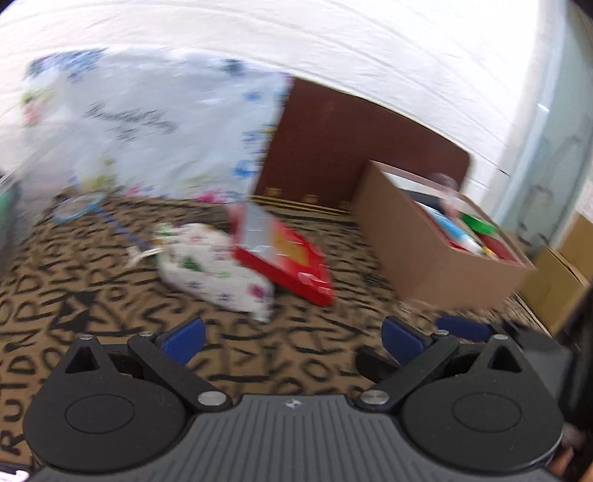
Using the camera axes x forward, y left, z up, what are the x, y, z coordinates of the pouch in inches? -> (10.2, 2.9, -0.8)
